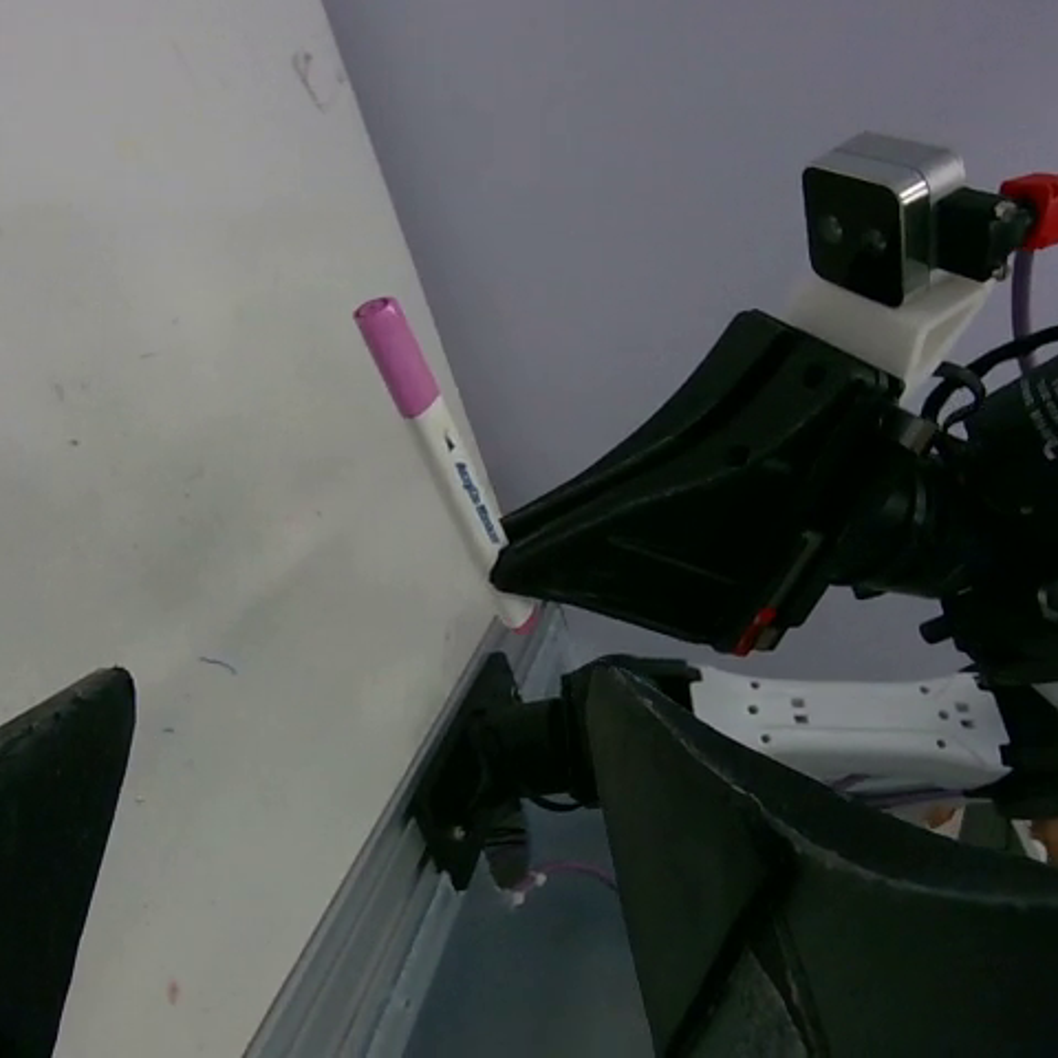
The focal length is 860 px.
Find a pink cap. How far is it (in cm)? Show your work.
Location: (413, 386)
Edges: (371, 302), (425, 410)
Size in pixels = sqrt((425 - 371)^2 + (410 - 302)^2) = 121 px
Physical size: about 3.1 cm
Depth = focal length * physical size / size in pixels = 860 * 3.1 / 121 = 22.0 cm
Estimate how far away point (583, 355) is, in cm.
77.3
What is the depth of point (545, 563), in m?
0.26
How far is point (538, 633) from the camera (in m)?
0.80
